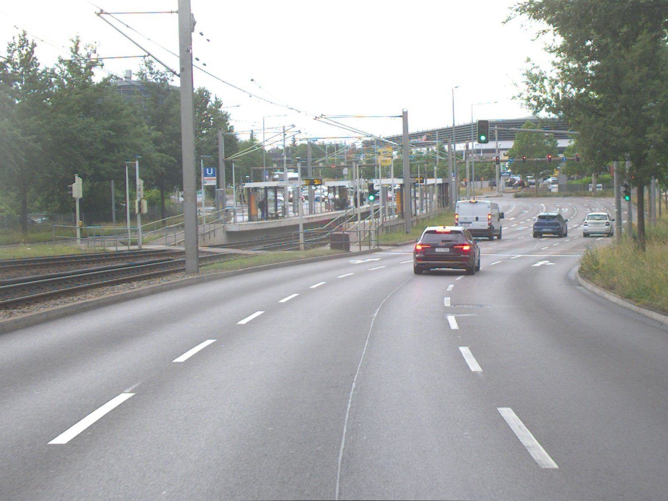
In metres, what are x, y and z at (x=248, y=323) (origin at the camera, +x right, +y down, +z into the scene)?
(-1.29, 1.10, 21.68)

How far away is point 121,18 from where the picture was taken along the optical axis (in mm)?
38804

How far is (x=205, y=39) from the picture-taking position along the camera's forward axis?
39.0 metres

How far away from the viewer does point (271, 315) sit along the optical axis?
935 inches

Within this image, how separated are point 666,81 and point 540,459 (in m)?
29.1

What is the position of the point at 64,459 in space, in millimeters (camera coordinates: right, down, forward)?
(-1735, 1339, 9234)

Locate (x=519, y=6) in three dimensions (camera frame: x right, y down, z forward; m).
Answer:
(2.78, -3.63, 21.44)

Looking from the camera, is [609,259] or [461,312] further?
[609,259]

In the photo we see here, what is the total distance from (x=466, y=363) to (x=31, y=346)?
5.37 metres

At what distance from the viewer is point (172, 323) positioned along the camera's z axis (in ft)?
71.3

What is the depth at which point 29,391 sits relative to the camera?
13029 mm

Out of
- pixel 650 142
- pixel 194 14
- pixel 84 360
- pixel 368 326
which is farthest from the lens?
pixel 194 14

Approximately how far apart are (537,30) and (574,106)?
15589mm

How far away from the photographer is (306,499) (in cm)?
801

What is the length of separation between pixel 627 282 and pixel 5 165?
179ft

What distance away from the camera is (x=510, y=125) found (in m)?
63.5

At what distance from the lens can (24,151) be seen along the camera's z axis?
78.1m

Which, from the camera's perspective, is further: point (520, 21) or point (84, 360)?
point (520, 21)

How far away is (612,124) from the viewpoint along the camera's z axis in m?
35.8

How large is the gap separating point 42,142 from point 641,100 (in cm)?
4999

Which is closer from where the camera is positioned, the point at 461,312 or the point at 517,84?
the point at 461,312

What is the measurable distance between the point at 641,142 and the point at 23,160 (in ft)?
163

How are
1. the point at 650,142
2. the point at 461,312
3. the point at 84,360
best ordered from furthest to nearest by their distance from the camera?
the point at 650,142, the point at 461,312, the point at 84,360
